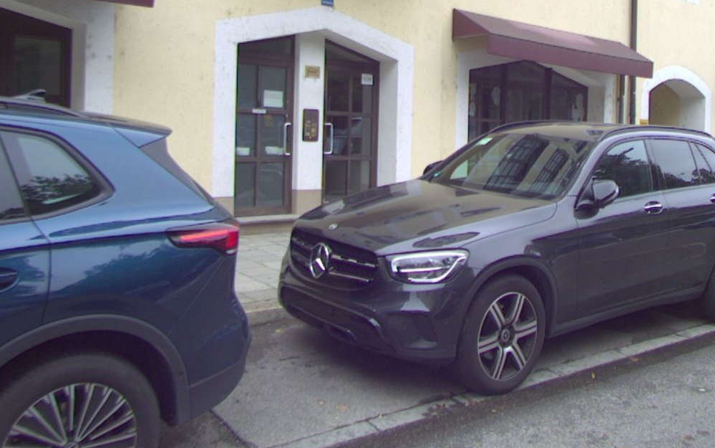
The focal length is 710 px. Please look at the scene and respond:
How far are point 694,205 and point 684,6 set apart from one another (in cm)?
1201

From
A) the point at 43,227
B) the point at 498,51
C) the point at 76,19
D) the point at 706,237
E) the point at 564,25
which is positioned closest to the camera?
the point at 43,227

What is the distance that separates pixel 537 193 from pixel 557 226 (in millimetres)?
391

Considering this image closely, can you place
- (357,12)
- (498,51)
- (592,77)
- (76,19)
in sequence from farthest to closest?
(592,77), (498,51), (357,12), (76,19)

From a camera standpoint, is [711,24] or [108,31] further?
[711,24]

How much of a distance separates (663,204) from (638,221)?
1.31 ft

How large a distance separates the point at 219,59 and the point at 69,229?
6.21m

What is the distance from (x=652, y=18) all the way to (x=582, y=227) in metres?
11.9

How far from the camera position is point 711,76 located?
1638 centimetres

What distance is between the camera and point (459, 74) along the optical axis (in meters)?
11.3

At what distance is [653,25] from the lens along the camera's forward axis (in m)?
14.6

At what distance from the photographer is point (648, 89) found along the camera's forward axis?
48.3 feet

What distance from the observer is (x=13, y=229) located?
2.74 metres

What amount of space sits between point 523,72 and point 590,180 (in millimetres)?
9140

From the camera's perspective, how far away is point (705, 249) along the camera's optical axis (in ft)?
18.3

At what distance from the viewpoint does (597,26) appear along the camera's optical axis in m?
13.4

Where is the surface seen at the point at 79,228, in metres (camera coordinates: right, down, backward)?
(-1.06, 0.01, -2.83)

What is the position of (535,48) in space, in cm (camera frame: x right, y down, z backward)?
(289, -273, -1112)

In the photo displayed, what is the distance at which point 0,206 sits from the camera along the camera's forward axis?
107 inches

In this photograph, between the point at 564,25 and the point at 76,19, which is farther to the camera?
the point at 564,25

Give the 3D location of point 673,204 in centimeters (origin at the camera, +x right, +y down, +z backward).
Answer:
(237, -13, -520)

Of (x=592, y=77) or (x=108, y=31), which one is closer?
(x=108, y=31)

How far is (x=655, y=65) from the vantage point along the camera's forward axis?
13406 mm
